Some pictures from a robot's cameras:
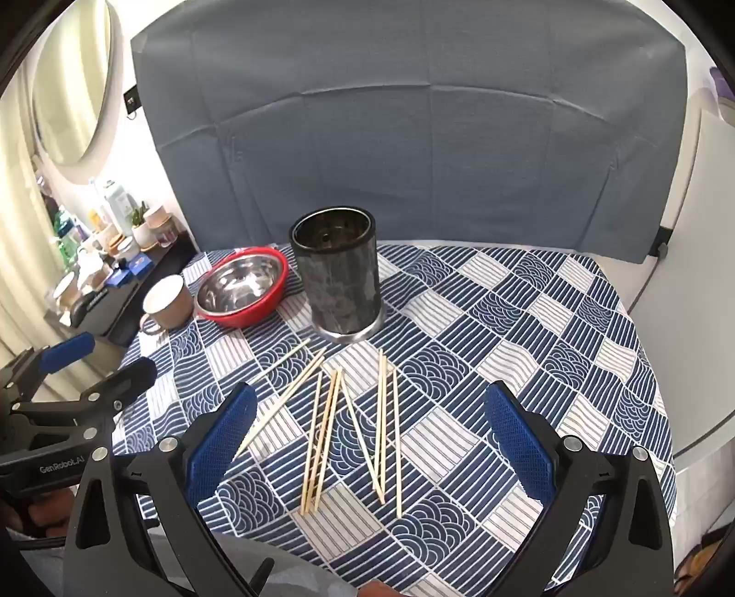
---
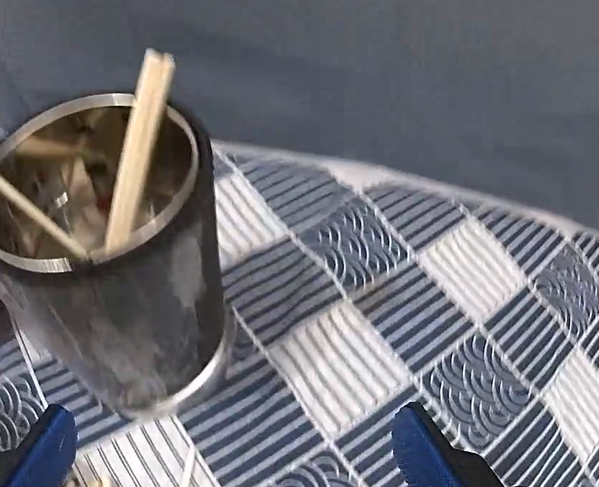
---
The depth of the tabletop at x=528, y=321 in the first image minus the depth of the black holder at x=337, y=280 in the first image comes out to six centimetres.
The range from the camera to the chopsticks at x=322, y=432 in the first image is thirty-two centimetres.
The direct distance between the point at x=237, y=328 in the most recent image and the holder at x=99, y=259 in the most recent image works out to seventeen centimetres.
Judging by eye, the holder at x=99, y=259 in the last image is fourteen centimetres from the camera.
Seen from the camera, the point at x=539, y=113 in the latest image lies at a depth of thirty-one centimetres.
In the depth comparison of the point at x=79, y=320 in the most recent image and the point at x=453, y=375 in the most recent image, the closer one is the point at x=79, y=320 in the most recent image.
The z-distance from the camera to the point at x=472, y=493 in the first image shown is twenty-five centimetres.
